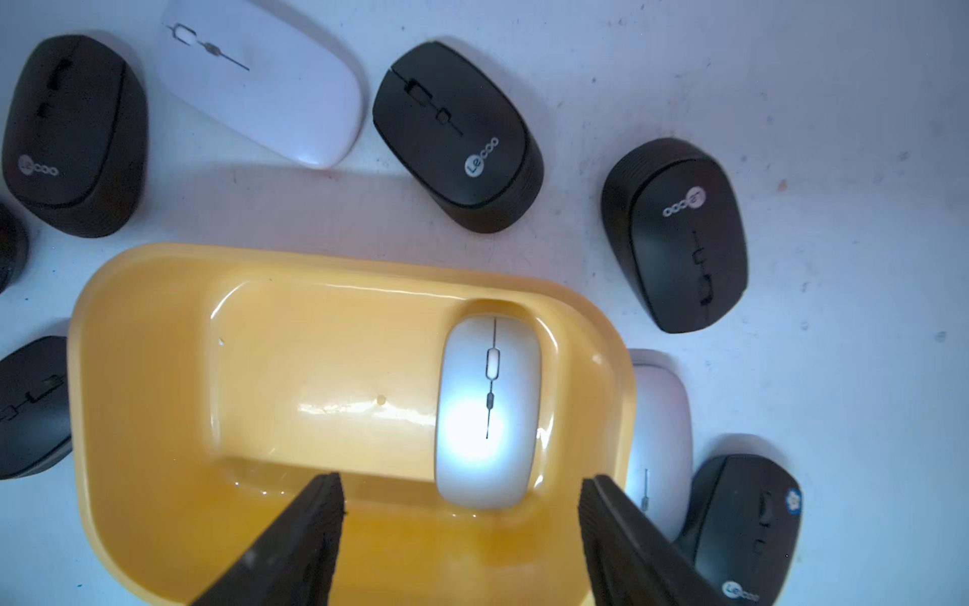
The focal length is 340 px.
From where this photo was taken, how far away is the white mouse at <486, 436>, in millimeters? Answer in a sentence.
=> Measured from the camera, the white mouse at <486, 436> is 187mm away.
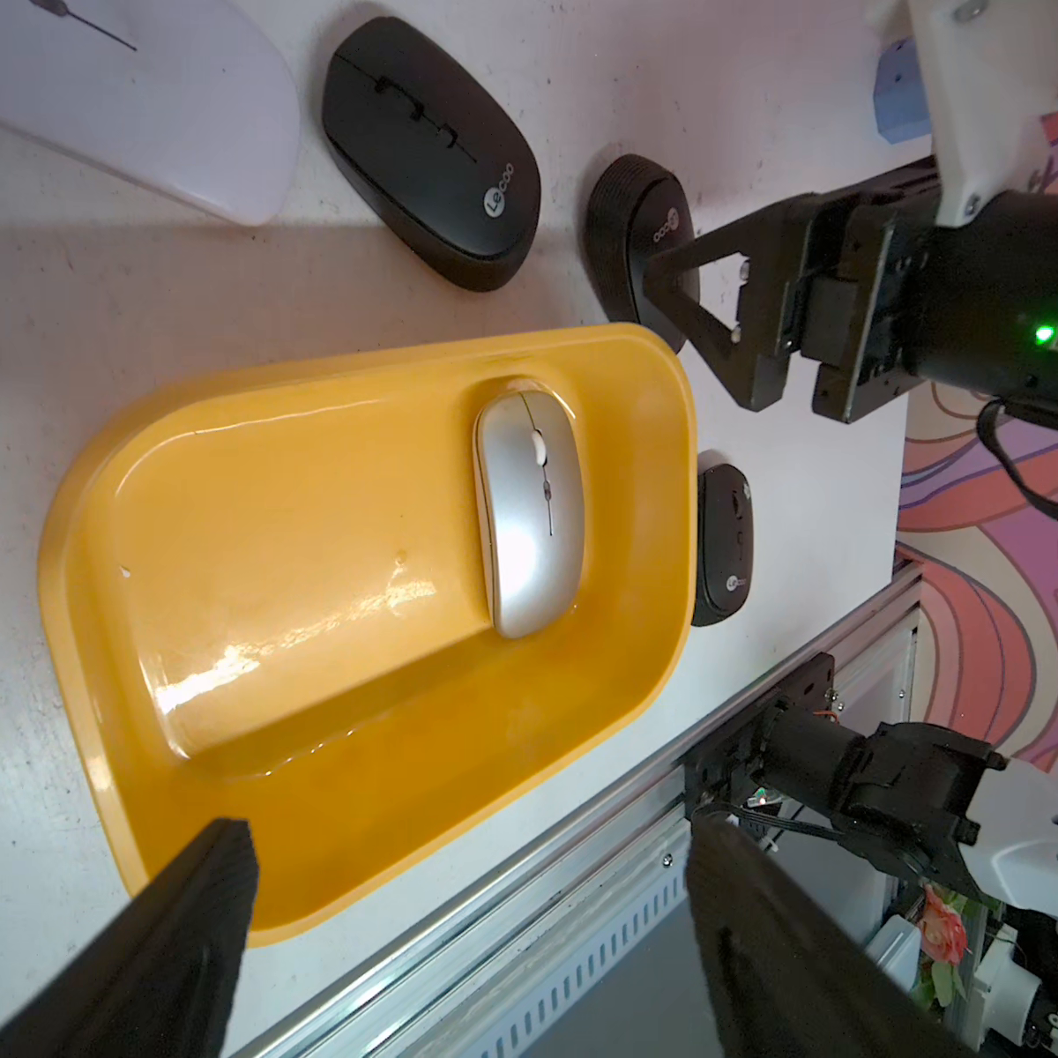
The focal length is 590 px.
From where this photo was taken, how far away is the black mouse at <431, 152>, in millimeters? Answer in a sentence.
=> Measured from the camera, the black mouse at <431, 152> is 211mm away.
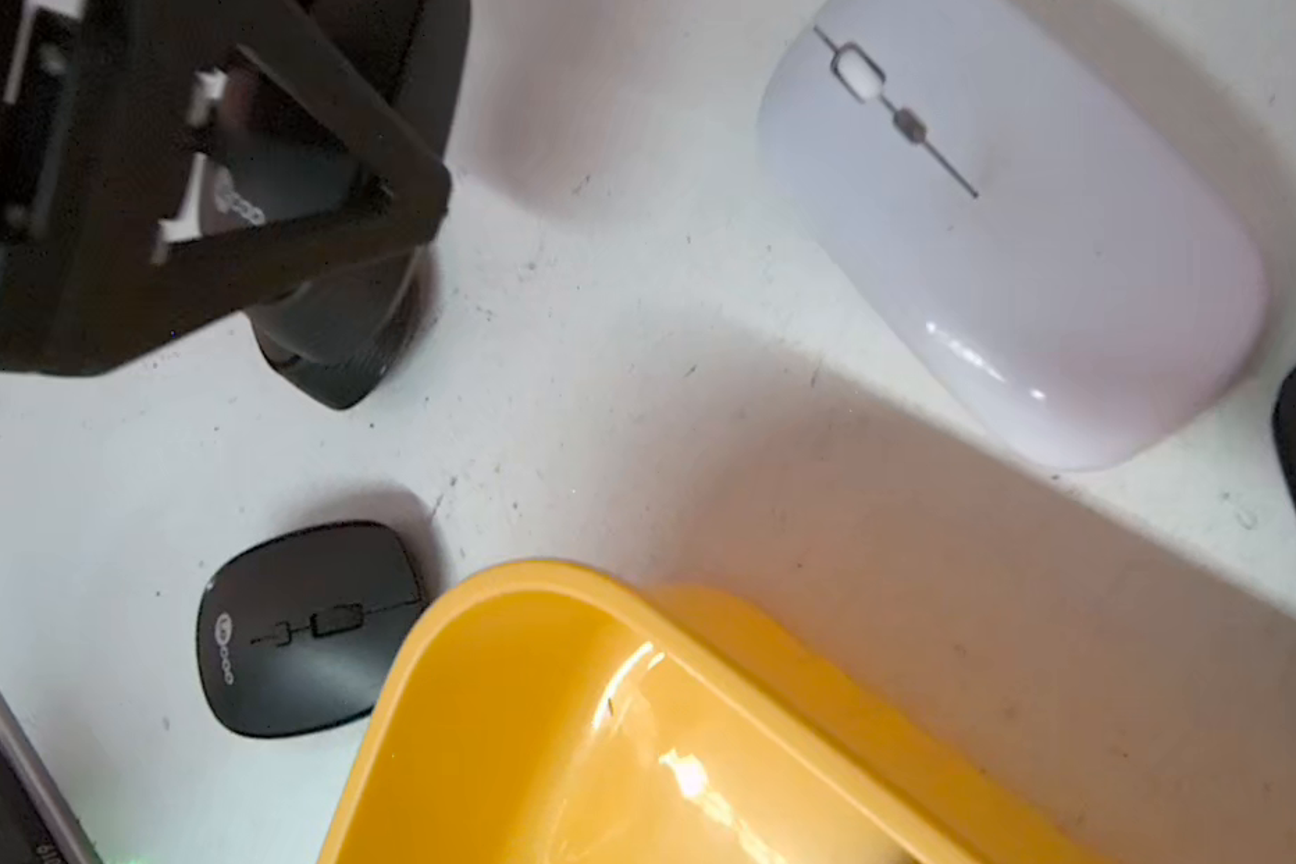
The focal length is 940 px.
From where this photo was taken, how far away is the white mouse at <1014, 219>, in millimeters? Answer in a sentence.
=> Measured from the camera, the white mouse at <1014, 219> is 184mm away.
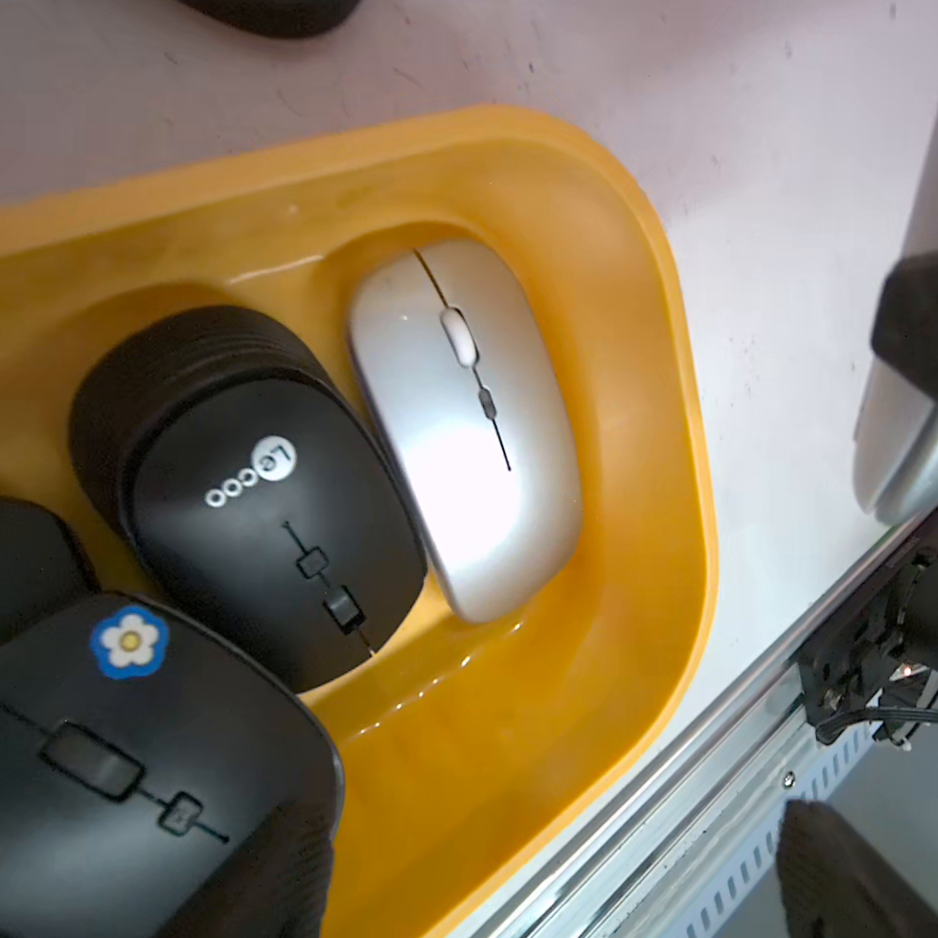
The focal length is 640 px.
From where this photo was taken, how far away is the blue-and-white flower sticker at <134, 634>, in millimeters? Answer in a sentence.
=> Measured from the camera, the blue-and-white flower sticker at <134, 634> is 126mm away.
